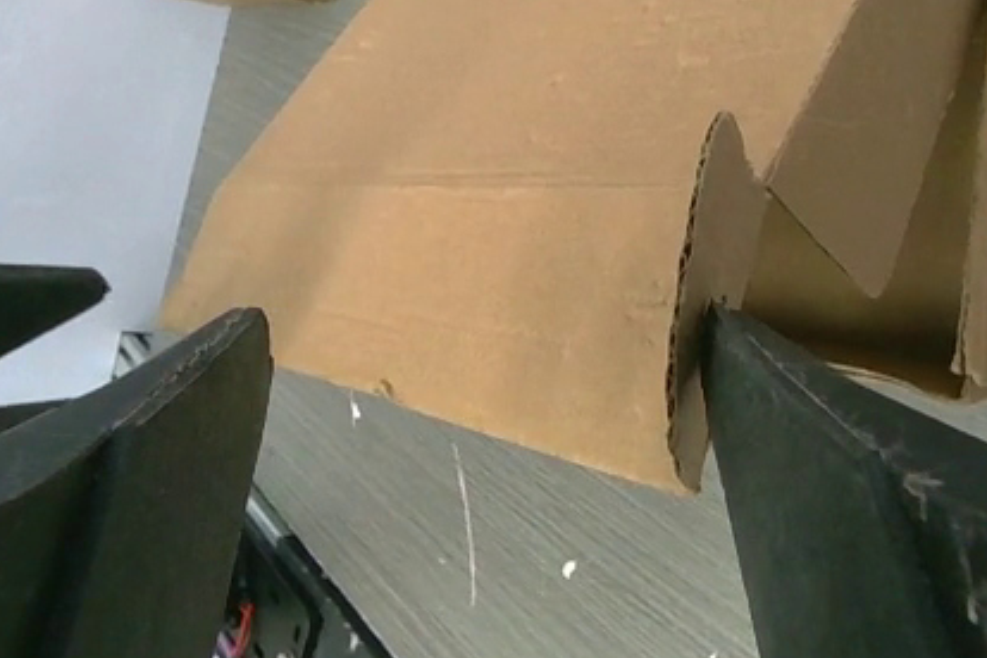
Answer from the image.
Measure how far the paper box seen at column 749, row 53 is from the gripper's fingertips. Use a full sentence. The distance from the fingertips to the paper box seen at column 749, row 53 is 10.0 cm.
